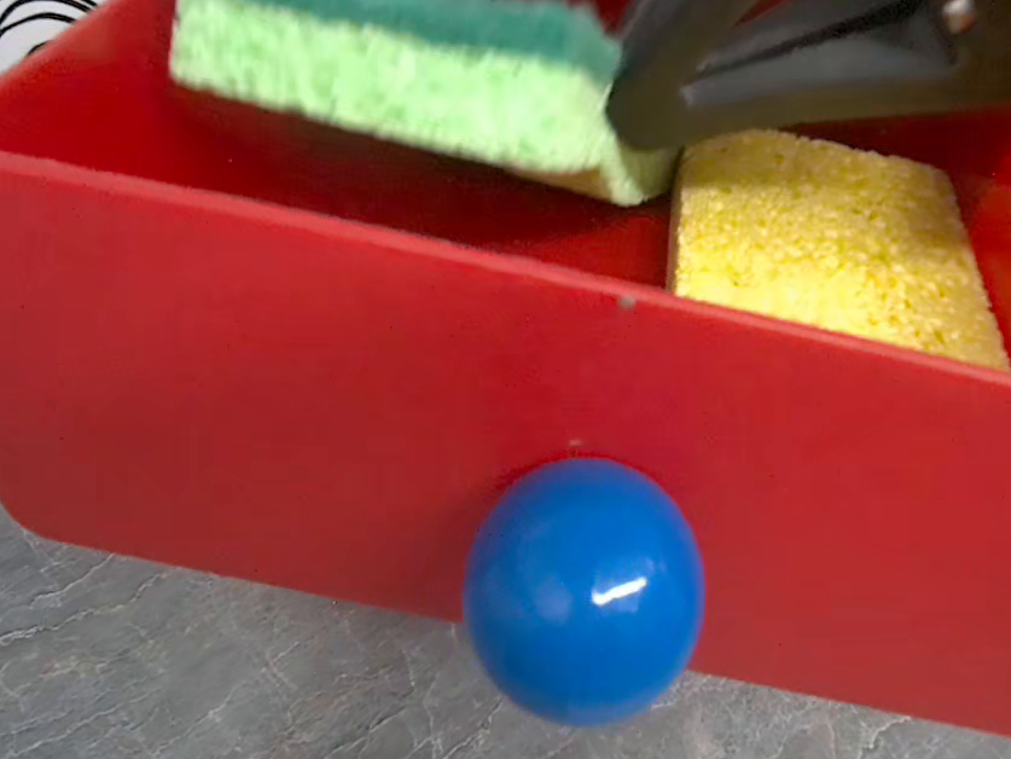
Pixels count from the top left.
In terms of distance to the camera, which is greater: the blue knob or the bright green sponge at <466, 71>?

bright green sponge

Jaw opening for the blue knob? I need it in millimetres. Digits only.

28

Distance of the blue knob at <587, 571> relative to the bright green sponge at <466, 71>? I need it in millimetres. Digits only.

81

